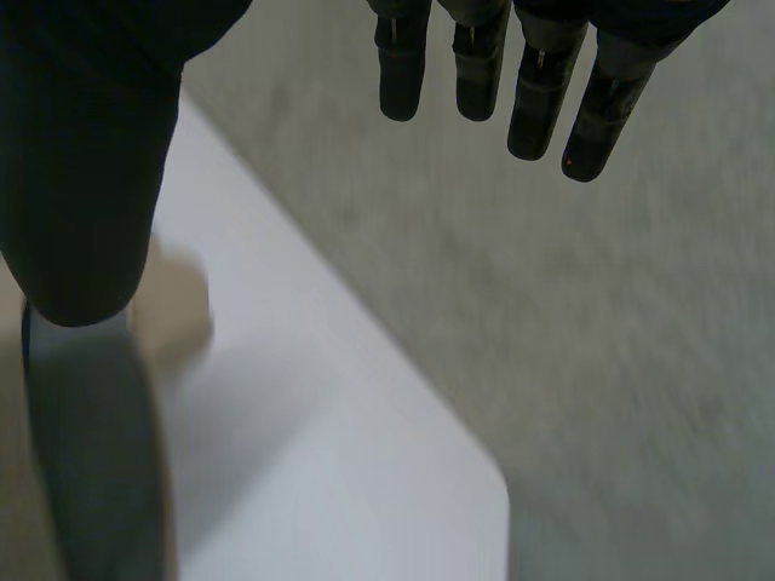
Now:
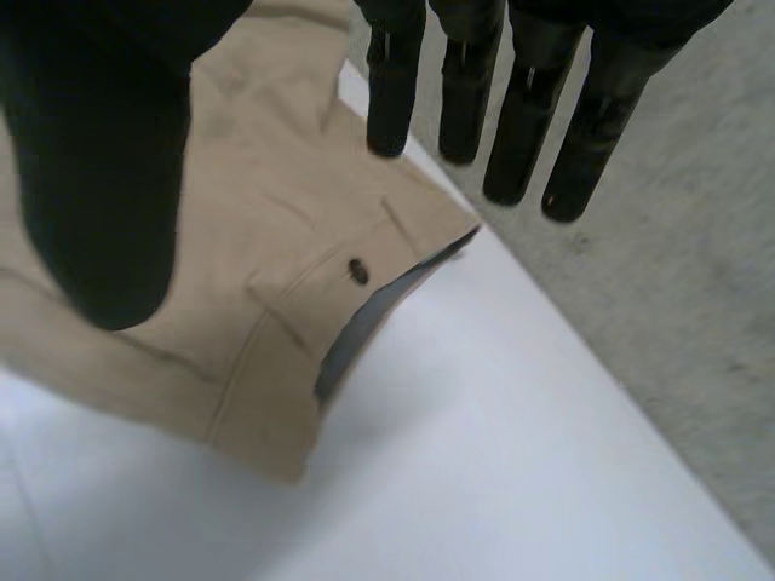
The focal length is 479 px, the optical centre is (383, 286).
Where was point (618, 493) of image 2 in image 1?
[371, 414]
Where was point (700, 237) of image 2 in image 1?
[434, 210]
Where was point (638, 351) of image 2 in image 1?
[395, 302]
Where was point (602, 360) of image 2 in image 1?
[370, 310]
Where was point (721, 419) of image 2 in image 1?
[452, 348]
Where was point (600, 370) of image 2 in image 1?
[367, 320]
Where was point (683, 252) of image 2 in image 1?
[423, 222]
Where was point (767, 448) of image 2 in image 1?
[479, 365]
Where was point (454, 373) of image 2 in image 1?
[230, 337]
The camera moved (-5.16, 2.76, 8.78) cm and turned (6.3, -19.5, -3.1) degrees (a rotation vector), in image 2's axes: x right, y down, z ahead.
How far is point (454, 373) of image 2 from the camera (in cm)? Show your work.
In image 1: (230, 337)
Lens distortion: small
Corrected for the turn = (230, 337) rotated by (-6.3, 19.5, 3.1) degrees = (393, 384)
Parallax in x = 393 − 454 = -61 px
Pixels from centre = 393 − 383 = 10 px
Depth = (focal length × move right − pixels from centre × move ahead) / parallax = (479 × (-5.16) − 10 × 8.78) / (-61) = (-2471.64 − 87.8) / (-61) = -2559.44 / (-61) = 42.0 cm
